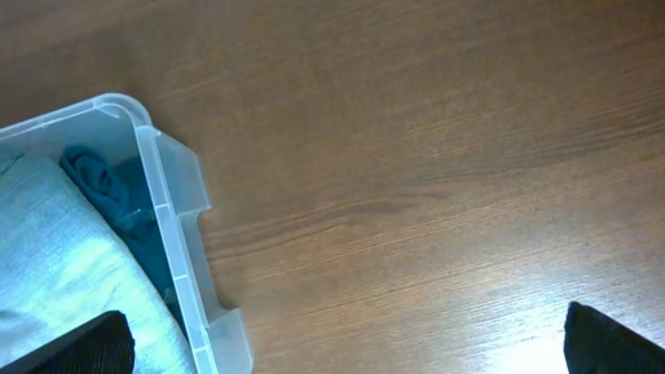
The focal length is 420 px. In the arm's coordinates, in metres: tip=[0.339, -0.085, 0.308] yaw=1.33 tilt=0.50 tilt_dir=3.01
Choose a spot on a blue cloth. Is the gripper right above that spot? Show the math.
Blue cloth: pixel (111, 187)
Going straight down, the gripper lands at: (352, 239)
Offset right in the image ≈ -0.197 m
Offset up in the image ≈ 0.046 m
Image right, in the arm's axes = (cos(yaw), sin(yaw)) = (cos(1.33), sin(1.33)) = (0.238, 0.971)
Image up, in the arm's axes = (-sin(yaw), cos(yaw)) = (-0.971, 0.238)
Move = offset right × image right + offset up × image up = -0.197 × (0.238, 0.971) + 0.046 × (-0.971, 0.238) = (-0.092, -0.180) m
Goal = tip + move = (0.339, -0.085) + (-0.092, -0.180) = (0.247, -0.265) m
Distance to move = √((-0.092)² + (-0.180)²) = 0.202 m
Lined up (within 0.02 m)? 0.202 ≥ 0.02, so no
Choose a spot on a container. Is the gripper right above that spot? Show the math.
Container: pixel (104, 123)
Going straight down, the gripper lands at: (352, 239)
Offset right in the image ≈ -0.188 m
Offset up in the image ≈ 0.094 m
Image right, in the arm's axes = (cos(yaw), sin(yaw)) = (cos(1.33), sin(1.33)) = (0.238, 0.971)
Image up, in the arm's axes = (-sin(yaw), cos(yaw)) = (-0.971, 0.238)
Move = offset right × image right + offset up × image up = -0.188 × (0.238, 0.971) + 0.094 × (-0.971, 0.238) = (-0.136, -0.160) m
Goal = tip + move = (0.339, -0.085) + (-0.136, -0.160) = (0.203, -0.245) m
Distance to move = √((-0.136)² + (-0.160)²) = 0.210 m
Lined up (within 0.02 m)? 0.210 ≥ 0.02, so no
